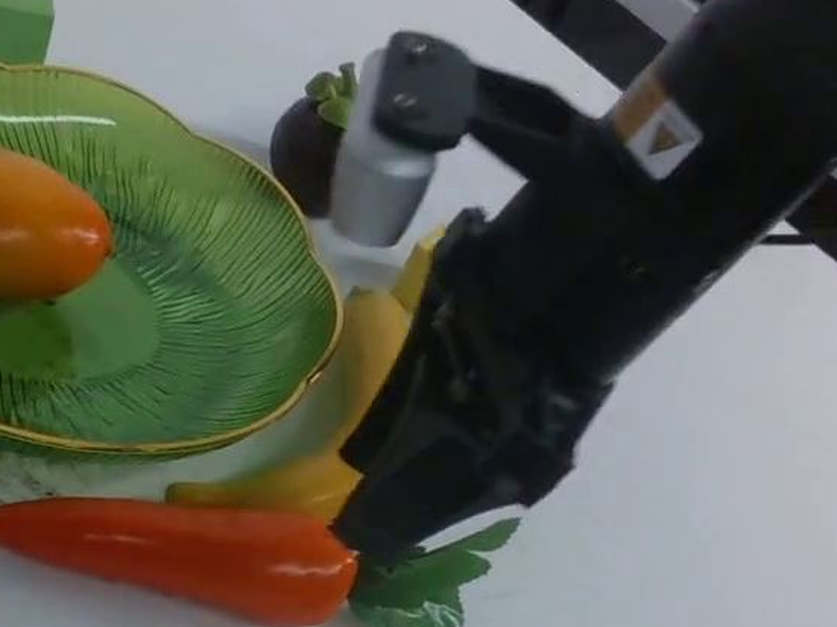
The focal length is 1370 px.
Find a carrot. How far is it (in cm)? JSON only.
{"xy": [254, 562], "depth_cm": 50.2}
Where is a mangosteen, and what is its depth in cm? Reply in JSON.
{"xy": [307, 132], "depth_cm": 68.9}
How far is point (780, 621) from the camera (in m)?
0.645
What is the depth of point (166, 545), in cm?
49.8
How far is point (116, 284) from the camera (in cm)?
62.6
